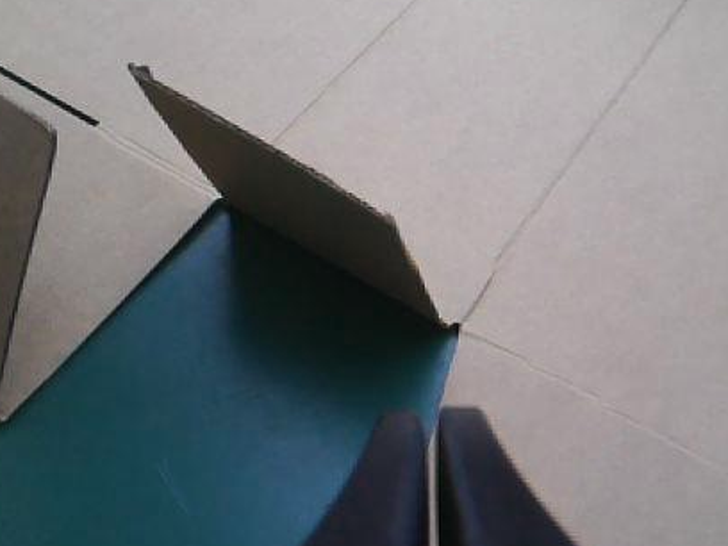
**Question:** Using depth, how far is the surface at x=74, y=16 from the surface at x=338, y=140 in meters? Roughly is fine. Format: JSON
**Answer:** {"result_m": 0.14}

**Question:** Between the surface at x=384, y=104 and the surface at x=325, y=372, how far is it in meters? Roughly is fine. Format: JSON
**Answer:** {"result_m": 0.12}

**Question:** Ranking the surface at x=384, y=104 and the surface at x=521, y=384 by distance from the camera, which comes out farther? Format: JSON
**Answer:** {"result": "surface at x=384, y=104"}

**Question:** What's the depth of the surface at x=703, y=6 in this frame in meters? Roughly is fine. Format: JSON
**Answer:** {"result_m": 0.37}

